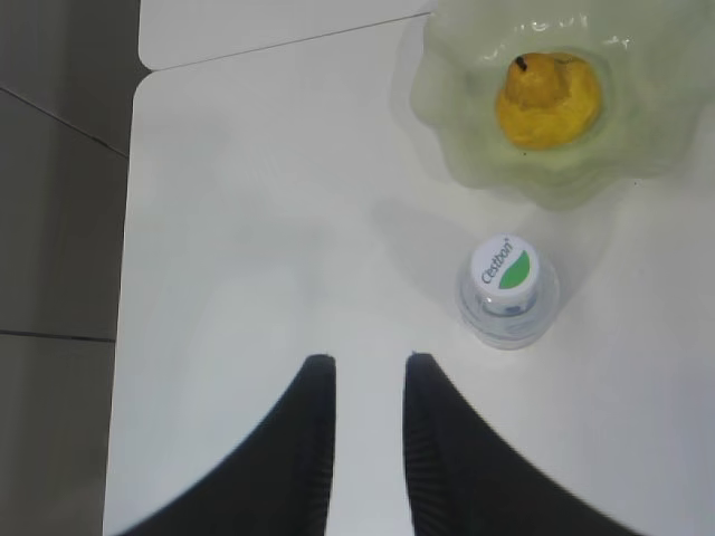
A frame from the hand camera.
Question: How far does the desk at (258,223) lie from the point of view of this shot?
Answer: Approximately 0.505 m.

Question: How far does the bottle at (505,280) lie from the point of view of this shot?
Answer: Approximately 0.258 m.

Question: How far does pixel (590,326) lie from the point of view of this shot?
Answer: Approximately 0.406 m.

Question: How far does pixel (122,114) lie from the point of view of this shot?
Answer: Approximately 1.231 m.

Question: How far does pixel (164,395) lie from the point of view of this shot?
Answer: Approximately 0.491 m.

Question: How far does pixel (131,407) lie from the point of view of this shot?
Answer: Approximately 0.498 m.

